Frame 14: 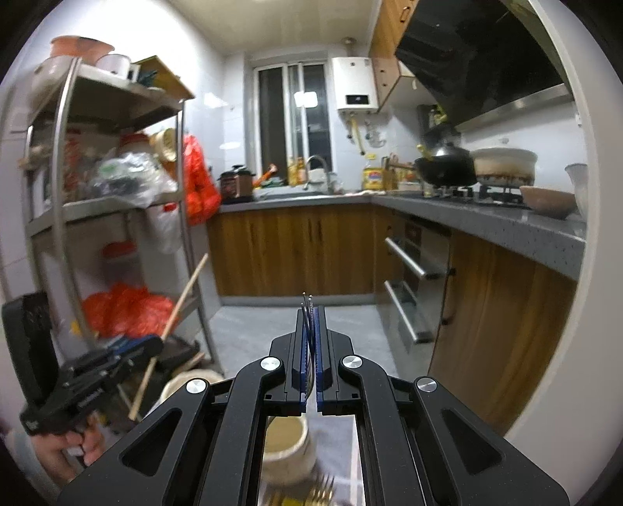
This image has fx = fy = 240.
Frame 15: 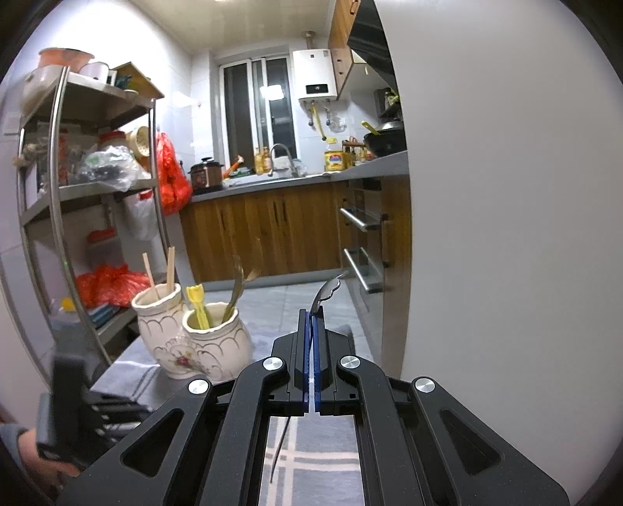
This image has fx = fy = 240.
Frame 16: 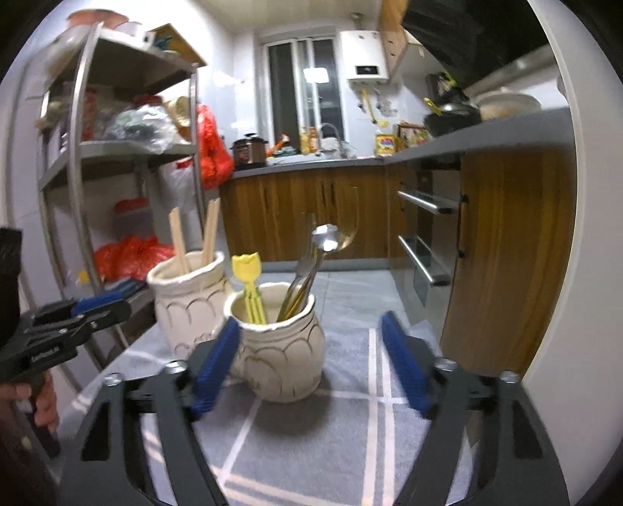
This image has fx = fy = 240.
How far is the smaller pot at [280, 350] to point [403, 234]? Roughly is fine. 1.1 metres
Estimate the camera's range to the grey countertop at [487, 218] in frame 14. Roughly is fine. 0.3 metres
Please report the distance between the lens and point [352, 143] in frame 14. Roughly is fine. 1.9 metres
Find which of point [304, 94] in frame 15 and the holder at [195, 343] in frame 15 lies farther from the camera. Point [304, 94] in frame 15
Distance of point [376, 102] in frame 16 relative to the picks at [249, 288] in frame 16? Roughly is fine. 2.1 metres
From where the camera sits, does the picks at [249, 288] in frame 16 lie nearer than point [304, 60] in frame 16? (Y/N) Y
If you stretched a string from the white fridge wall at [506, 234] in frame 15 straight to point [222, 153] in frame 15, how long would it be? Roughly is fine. 2.5 metres
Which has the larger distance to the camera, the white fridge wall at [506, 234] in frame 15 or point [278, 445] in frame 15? Point [278, 445] in frame 15
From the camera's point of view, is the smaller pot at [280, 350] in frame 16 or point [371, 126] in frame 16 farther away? Point [371, 126] in frame 16
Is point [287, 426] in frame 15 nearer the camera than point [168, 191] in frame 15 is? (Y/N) Y
